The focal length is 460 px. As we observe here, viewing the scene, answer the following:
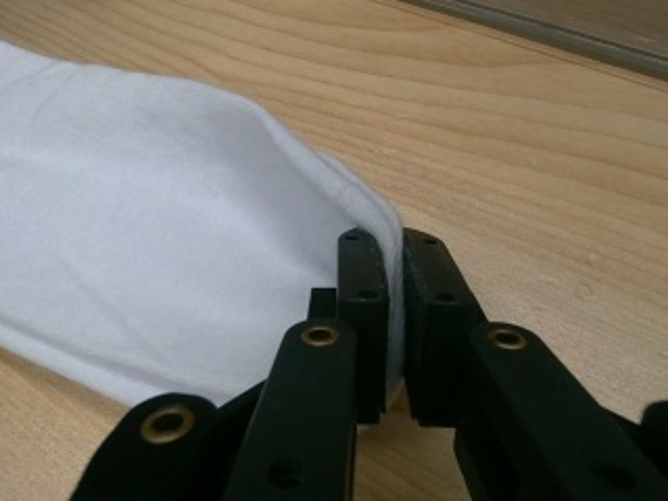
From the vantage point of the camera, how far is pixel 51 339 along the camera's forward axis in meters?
0.107

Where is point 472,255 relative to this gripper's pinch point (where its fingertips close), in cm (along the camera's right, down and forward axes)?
(2.5, -0.5, 1.2)

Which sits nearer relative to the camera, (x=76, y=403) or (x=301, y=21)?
(x=76, y=403)

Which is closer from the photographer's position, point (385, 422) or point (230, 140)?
point (385, 422)

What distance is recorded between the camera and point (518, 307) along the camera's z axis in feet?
0.379

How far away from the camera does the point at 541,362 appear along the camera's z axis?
6.4 centimetres

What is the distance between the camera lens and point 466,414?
0.239ft

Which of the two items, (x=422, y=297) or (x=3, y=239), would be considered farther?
(x=3, y=239)

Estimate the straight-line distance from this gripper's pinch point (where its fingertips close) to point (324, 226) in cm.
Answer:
2.0

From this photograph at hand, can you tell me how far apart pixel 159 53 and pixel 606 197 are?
16.4cm

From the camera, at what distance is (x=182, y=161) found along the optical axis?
138 mm

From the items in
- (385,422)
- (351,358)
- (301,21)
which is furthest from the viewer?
(301,21)

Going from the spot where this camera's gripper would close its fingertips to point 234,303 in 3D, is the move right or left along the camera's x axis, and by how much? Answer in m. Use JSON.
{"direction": "left", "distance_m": 0.036}

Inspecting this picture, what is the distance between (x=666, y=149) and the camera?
133mm

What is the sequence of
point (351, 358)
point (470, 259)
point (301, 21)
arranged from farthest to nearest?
1. point (301, 21)
2. point (470, 259)
3. point (351, 358)

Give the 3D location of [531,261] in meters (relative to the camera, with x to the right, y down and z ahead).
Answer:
(0.054, 0.003, 0.121)

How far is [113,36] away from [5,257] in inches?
4.20

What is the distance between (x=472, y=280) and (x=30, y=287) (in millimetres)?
113

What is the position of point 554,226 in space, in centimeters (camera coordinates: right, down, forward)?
(6.2, -0.7, 12.5)

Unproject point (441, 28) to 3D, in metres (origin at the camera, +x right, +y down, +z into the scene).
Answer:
(0.040, -0.083, 0.167)

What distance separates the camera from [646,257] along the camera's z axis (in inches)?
4.66

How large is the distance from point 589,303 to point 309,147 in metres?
0.087

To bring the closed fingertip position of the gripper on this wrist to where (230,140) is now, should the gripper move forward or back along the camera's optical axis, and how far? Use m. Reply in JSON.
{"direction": "forward", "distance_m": 0.026}

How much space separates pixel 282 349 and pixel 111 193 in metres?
0.093

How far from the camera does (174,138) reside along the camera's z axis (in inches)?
5.69

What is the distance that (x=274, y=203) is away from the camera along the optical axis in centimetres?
12.5

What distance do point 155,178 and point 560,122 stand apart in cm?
12.6
